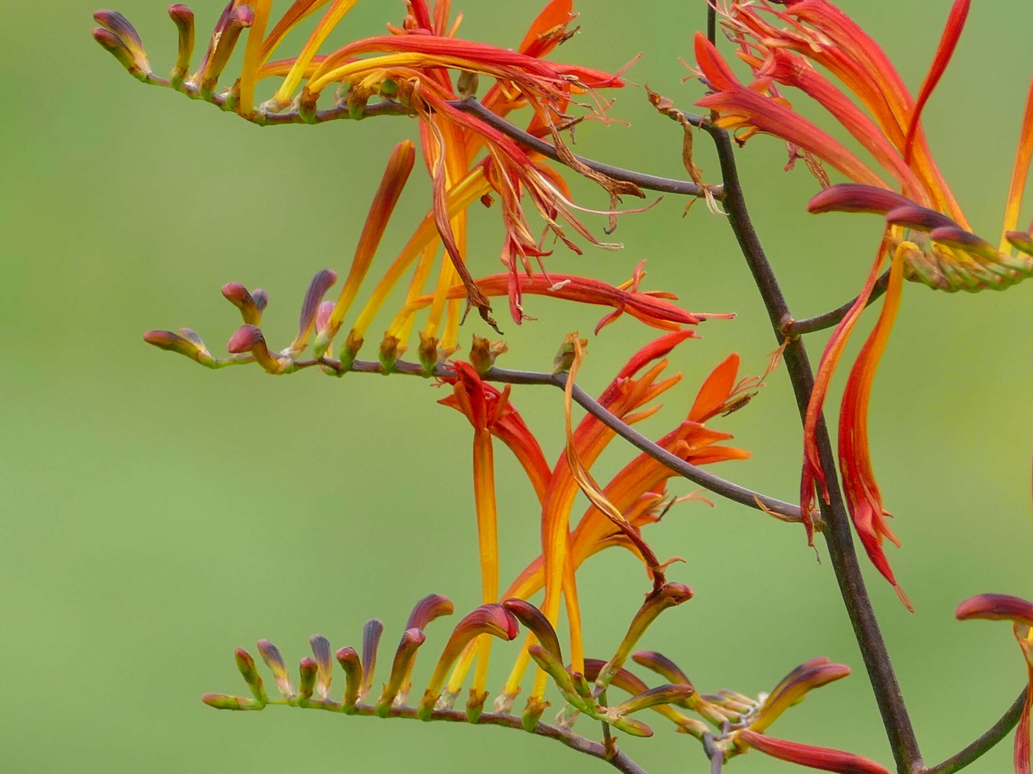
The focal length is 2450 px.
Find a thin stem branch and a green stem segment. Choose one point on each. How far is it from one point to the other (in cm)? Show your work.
Thin stem branch: at (580, 397), depth: about 37.4 cm
Green stem segment: at (975, 746), depth: about 34.4 cm
Difference in the image plane: about 7.6 cm
Depth difference = 37.4 - 34.4 = 3.0 cm
Total distance = sqrt(difference in the image plane^2 + depth difference^2) = sqrt(7.6^2 + 3.0^2) = 8.2 cm
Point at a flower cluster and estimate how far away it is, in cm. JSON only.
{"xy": [900, 160], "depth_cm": 36.1}
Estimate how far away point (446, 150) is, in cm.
38.2
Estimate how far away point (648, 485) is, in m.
0.398
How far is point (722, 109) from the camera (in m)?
0.350
